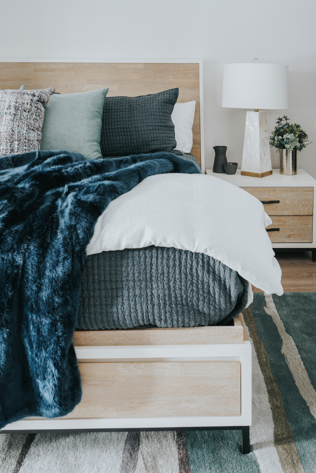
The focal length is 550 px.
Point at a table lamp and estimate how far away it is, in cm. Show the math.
Pixel: (255, 97)
Edge pixels: (255, 59), (256, 177)
Size in pixels = sqrt((256 - 255)**2 + (177 - 59)**2) = 118 px
Physical size ~ 69.5 cm
Distance from the camera = focal length * physical size / size in pixels = 550 * 69.5 / 118 = 323.9 cm
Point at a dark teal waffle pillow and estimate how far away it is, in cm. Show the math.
Pixel: (138, 124)
Edge pixels: (100, 139), (173, 109)
Size in pixels = sqrt((173 - 100)**2 + (139 - 109)**2) = 79 px
Physical size ~ 43.7 cm
Distance from the camera = focal length * physical size / size in pixels = 550 * 43.7 / 79 = 304.2 cm
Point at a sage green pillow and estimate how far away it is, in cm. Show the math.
Pixel: (74, 122)
Edge pixels: (54, 150), (101, 88)
Size in pixels = sqrt((101 - 54)**2 + (150 - 88)**2) = 78 px
Physical size ~ 40.9 cm
Distance from the camera = focal length * physical size / size in pixels = 550 * 40.9 / 78 = 288.4 cm
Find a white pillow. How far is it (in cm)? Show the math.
Pixel: (183, 125)
Edge pixels: (183, 152), (184, 102)
Size in pixels = sqrt((184 - 183)**2 + (152 - 102)**2) = 50 px
Physical size ~ 31.2 cm
Distance from the camera = focal length * physical size / size in pixels = 550 * 31.2 / 50 = 343.2 cm
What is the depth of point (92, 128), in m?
2.936
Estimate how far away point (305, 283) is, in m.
3.047
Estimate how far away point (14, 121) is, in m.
2.732
